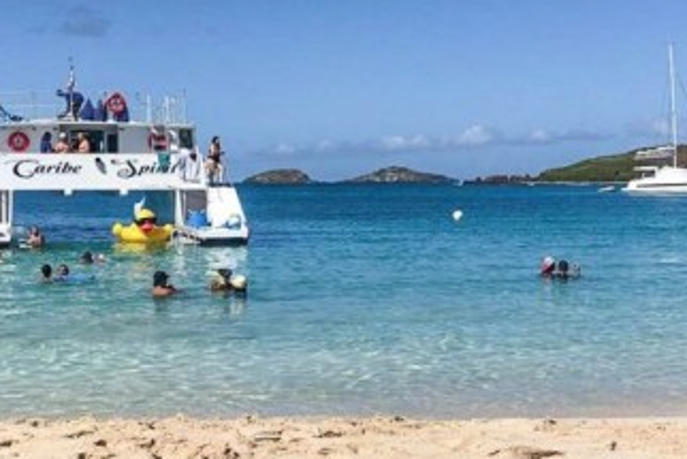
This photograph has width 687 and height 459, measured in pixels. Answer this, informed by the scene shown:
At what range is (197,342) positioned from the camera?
41.5 feet

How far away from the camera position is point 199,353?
11.9 m

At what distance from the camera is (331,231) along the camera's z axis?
44.6m

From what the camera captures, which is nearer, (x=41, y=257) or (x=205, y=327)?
(x=205, y=327)

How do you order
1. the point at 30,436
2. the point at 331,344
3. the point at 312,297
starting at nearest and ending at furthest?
the point at 30,436
the point at 331,344
the point at 312,297

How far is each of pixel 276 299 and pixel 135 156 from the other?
11396 millimetres

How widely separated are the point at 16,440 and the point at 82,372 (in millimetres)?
5131

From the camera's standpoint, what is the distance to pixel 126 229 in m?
29.8

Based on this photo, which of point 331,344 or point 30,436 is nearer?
point 30,436

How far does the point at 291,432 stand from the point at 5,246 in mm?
21713

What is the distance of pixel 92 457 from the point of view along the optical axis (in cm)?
513

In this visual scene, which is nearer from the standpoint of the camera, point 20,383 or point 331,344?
point 20,383

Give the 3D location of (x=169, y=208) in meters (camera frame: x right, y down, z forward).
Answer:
(-7.75, -0.93, 48.15)

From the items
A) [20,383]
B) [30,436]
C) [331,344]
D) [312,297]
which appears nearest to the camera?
[30,436]

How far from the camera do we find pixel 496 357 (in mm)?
11681

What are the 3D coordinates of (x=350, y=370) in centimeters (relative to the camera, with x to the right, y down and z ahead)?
(7, 143, 1095)

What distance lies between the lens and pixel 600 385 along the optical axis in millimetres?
10163

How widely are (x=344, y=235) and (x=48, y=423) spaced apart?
112 feet

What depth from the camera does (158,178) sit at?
2758cm

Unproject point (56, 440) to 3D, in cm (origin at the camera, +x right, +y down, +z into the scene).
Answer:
(-151, 111, 563)

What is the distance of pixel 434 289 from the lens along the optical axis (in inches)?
753

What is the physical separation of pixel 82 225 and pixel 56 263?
2471cm

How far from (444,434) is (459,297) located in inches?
457
